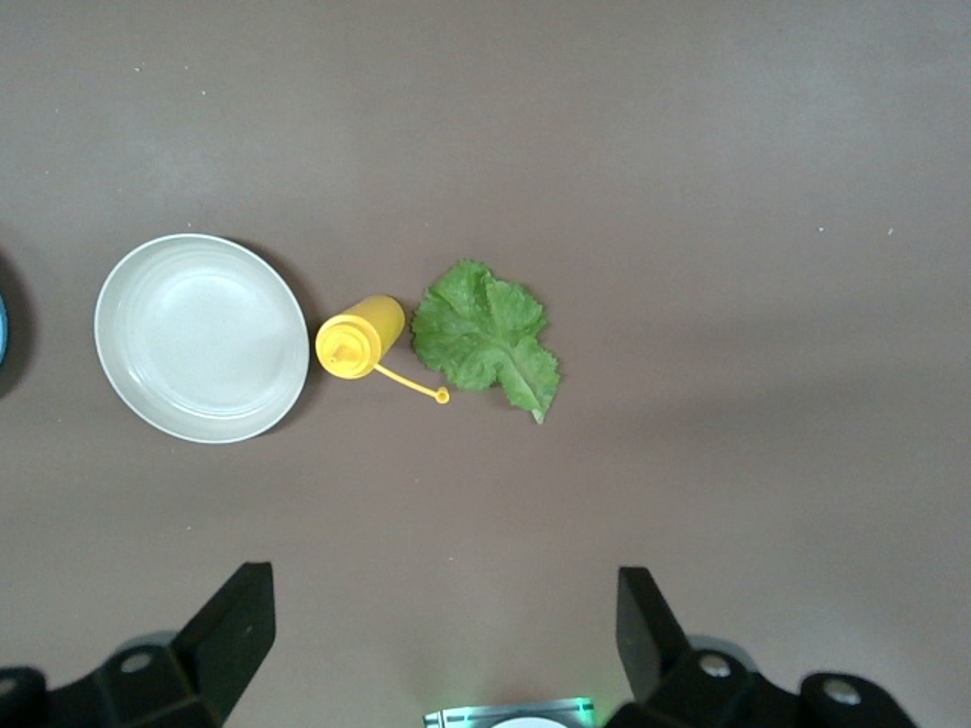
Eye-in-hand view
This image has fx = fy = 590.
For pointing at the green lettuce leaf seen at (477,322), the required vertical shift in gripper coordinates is up.
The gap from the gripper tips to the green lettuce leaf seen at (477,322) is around 395 mm.
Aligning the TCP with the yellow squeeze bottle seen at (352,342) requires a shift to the left.
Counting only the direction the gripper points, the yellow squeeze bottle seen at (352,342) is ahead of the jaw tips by 254 mm.
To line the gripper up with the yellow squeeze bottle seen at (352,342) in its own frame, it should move 82 mm to the left and 48 mm up.
